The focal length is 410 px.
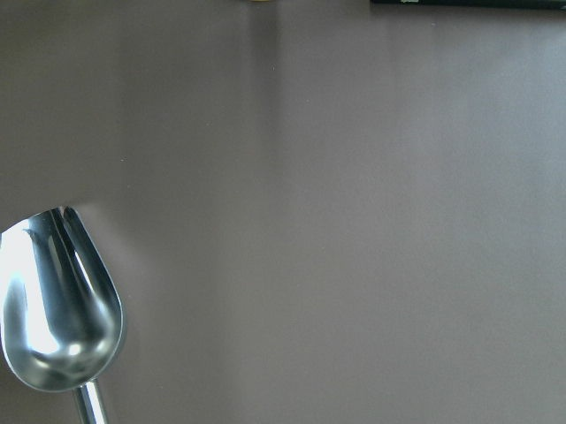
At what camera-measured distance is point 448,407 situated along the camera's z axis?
0.361m

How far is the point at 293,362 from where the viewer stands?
357mm

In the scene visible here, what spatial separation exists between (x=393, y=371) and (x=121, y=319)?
238mm

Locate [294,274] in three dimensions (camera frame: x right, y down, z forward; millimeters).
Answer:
(9, 56, 357)

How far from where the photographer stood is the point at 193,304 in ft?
1.166

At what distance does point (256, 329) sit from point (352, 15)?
28.8cm

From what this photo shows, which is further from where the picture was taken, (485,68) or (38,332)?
(485,68)

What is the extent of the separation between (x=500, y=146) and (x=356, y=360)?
0.228 meters

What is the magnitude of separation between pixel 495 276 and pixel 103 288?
1.110ft

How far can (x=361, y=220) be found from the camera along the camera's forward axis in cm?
35.9

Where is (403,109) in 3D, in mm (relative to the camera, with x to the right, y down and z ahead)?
(105, -90, 360)

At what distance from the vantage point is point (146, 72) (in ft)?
1.163

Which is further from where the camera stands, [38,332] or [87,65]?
[87,65]

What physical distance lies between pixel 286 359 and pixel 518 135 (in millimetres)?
286

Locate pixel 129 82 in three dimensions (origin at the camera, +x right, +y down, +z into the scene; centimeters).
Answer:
(-13.4, -11.1, 35.4)

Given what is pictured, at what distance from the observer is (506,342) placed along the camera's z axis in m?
0.362

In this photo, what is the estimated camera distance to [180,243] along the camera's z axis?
0.355m

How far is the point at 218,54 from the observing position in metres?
0.356

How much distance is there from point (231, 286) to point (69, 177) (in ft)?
0.552

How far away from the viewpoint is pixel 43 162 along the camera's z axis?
1.156 ft
